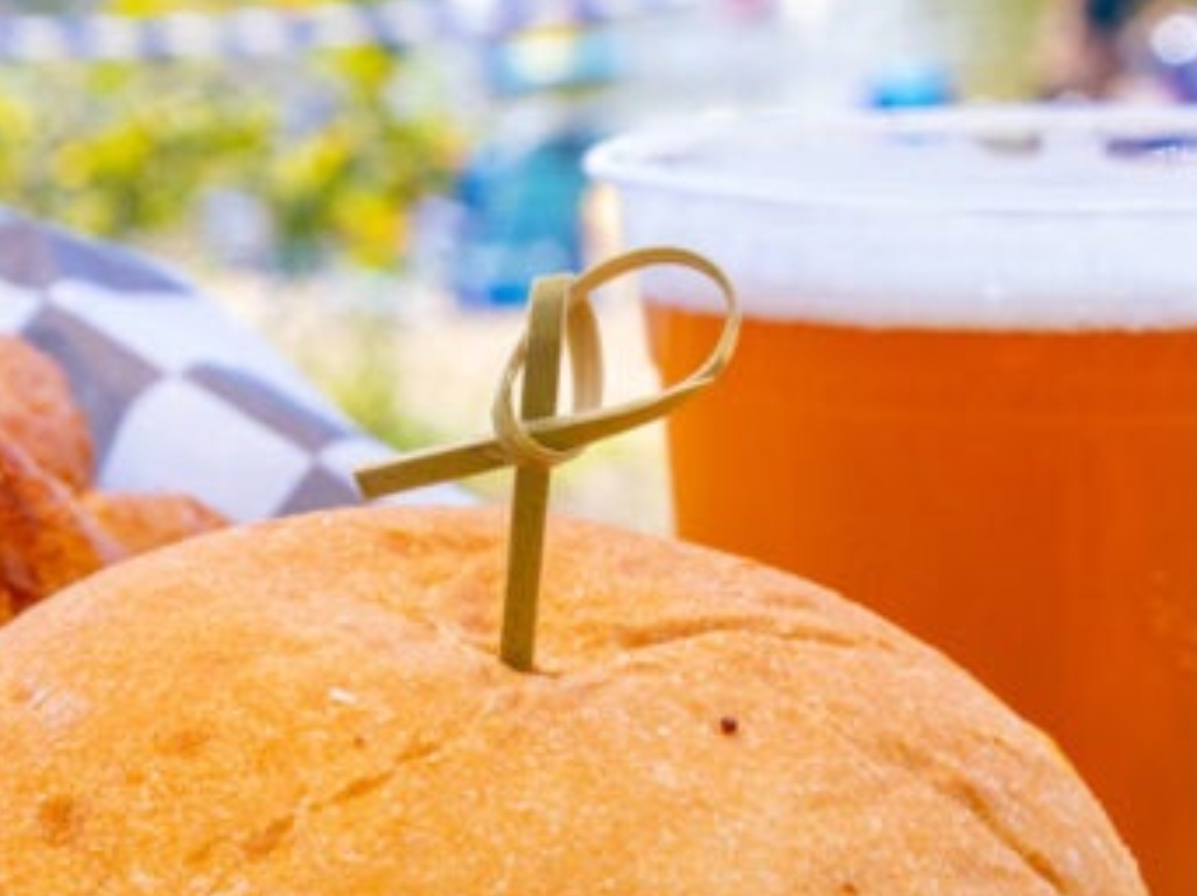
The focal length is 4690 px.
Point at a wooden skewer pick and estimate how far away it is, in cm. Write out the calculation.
Position in the image: (551, 428)
Endpoints: (502, 652), (666, 250)
Span in pixels = √((666 − 502)² + (652 − 250)²) = 434 px
Physical span ≈ 3.6 cm
Distance = focal length × physical span ÷ span in pixels = 4690 × 3.6 ÷ 434 = 38.9 cm
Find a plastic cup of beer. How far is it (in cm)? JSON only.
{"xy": [1114, 446], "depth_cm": 49.2}
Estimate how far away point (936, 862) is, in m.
0.388
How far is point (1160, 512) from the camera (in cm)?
49.4
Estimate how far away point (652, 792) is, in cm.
38.2
